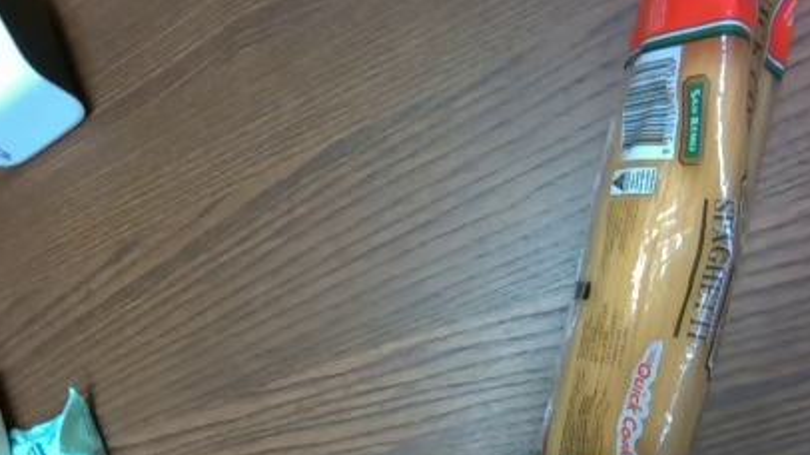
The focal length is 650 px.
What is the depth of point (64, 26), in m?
0.460
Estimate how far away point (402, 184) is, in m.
0.360
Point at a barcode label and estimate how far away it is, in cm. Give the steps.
Pixel: (651, 110)
Edge pixels: (648, 157), (653, 52)
Apparent span = √((653 − 648)² + (157 − 52)²) = 105 px
Real span ≈ 4.4 cm
Distance from the camera = focal length × real span ÷ apparent span = 650 × 4.4 ÷ 105 = 27.2 cm
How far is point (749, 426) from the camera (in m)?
0.291
